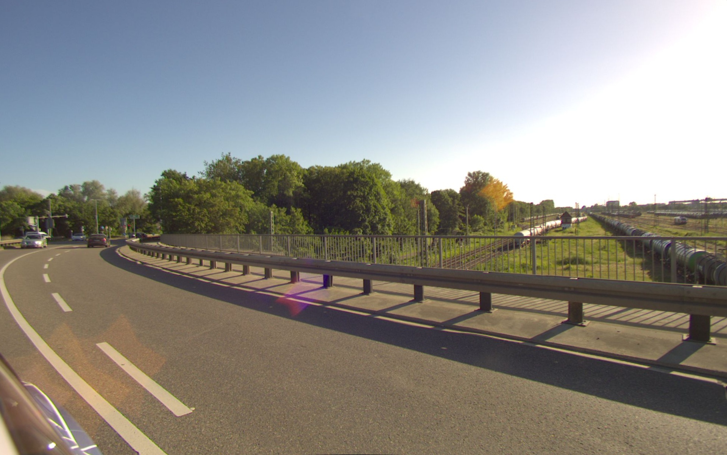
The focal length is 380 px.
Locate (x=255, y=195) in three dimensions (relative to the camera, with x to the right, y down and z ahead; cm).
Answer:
(-2109, -608, 7777)

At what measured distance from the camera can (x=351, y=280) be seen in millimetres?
9599

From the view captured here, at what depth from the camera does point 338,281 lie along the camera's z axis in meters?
9.62

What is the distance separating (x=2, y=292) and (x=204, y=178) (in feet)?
238

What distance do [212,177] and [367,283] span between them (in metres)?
76.9

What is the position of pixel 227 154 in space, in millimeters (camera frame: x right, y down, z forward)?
(-26919, -14373, 78180)

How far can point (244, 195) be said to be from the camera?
2635 inches

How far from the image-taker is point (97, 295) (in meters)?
9.35

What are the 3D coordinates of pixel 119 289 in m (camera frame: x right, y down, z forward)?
(-6.46, 1.65, 10.24)

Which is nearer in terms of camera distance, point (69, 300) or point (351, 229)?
point (69, 300)

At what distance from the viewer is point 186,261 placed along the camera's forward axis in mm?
15611

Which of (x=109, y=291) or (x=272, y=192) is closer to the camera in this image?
(x=109, y=291)

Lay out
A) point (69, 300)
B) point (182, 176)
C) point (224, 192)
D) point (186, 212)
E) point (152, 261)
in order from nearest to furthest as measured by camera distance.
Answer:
point (69, 300), point (152, 261), point (186, 212), point (224, 192), point (182, 176)

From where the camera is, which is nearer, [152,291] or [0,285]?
[152,291]

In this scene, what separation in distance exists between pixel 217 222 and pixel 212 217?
2033 millimetres

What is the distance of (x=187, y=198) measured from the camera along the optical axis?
212 feet

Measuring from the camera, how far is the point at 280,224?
64475 millimetres

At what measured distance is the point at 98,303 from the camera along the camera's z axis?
8.16m

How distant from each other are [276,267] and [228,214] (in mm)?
50837

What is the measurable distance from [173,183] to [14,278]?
5348 centimetres

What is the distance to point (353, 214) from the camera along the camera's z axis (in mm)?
78906

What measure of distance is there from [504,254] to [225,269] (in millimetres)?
8804

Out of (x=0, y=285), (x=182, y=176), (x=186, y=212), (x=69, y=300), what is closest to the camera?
(x=69, y=300)
